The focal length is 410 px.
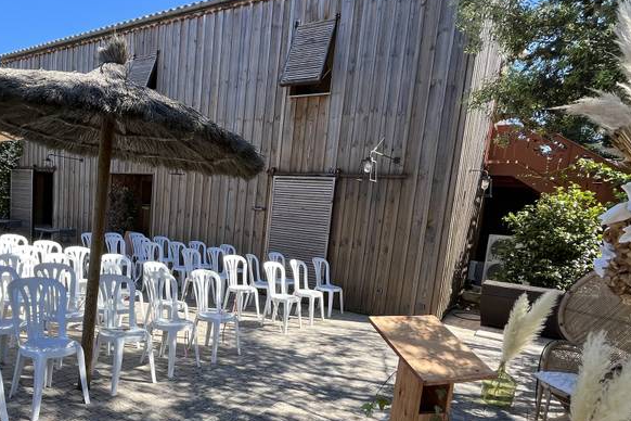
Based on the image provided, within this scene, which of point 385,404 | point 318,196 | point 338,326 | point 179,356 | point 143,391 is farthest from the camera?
point 318,196

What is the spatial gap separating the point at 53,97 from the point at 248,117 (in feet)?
19.7

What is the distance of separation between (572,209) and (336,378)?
4.94 meters

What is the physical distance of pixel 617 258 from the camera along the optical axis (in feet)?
5.54

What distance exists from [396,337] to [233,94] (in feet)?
24.1

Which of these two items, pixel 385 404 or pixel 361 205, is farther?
pixel 361 205

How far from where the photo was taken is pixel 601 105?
1.55 metres

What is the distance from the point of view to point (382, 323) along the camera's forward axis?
2.05 metres

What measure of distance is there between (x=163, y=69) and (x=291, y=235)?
505 centimetres

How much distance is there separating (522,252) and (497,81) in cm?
328

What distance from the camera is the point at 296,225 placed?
7692 mm

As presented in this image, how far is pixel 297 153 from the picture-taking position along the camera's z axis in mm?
7801

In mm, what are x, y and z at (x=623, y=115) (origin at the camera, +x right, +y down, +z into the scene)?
(932, -293, 1502)

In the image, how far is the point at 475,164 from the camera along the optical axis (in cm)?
794

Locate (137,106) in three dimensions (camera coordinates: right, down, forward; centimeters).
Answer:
(-119, -69, 253)

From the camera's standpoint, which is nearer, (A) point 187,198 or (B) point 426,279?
(B) point 426,279

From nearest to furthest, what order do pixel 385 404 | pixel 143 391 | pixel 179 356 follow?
pixel 385 404 → pixel 143 391 → pixel 179 356

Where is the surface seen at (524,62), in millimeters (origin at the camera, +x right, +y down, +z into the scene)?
(2167, -1598, 5017)

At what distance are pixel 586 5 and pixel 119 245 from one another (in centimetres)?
713

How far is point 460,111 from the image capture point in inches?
264

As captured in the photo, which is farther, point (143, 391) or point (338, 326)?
point (338, 326)

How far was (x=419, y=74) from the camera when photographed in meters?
7.02

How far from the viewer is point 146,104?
2595mm
